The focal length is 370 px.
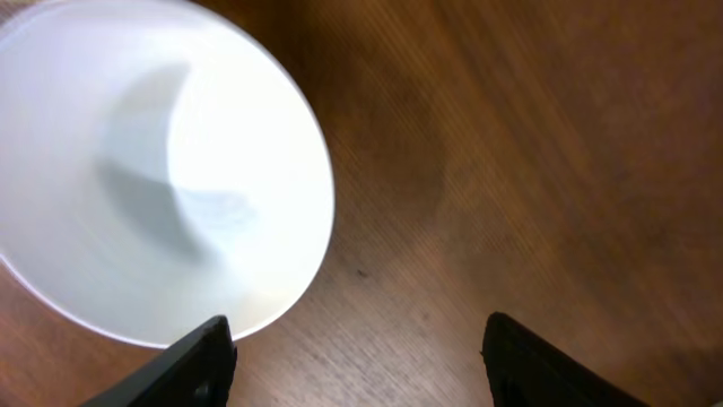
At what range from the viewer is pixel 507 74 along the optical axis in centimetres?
15.4

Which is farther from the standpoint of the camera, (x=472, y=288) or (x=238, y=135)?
(x=472, y=288)

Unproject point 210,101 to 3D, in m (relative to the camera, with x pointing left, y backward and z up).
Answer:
(0.064, -0.154, 0.043)

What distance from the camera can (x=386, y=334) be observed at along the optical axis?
0.193 meters

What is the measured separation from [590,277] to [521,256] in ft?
0.127

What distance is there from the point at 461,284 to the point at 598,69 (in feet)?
0.372

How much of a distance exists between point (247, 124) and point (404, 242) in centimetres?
8.9

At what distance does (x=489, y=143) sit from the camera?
0.163 m

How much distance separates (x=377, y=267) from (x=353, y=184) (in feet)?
0.143

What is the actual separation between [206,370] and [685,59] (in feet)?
0.685

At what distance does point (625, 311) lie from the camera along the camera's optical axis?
19.0 cm

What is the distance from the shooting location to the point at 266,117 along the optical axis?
0.503 feet

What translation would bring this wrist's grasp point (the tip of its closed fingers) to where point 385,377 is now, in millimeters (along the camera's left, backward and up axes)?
(-14, -106, -61)

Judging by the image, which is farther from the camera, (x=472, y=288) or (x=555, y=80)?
(x=472, y=288)

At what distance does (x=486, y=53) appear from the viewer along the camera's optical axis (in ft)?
0.498

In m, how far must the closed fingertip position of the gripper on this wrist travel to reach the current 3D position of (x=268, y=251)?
0.087

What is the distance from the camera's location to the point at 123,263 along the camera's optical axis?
0.511ft

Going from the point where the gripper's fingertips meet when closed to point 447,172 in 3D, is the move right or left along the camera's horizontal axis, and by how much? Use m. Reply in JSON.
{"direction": "right", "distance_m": 0.040}

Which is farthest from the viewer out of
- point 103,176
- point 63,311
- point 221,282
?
point 221,282

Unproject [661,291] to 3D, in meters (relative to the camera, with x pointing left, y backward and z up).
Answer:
(-0.153, -0.186, -0.044)

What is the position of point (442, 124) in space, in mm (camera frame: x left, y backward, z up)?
(-35, -160, 35)

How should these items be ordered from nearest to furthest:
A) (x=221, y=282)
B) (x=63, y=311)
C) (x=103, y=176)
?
(x=63, y=311) → (x=103, y=176) → (x=221, y=282)

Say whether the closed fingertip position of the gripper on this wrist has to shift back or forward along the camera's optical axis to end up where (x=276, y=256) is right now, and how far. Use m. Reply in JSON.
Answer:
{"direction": "forward", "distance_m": 0.072}

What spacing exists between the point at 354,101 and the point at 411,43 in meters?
0.033

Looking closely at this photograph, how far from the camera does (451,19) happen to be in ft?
0.485

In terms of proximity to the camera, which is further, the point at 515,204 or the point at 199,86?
the point at 515,204

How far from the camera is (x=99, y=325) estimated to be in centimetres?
13.8
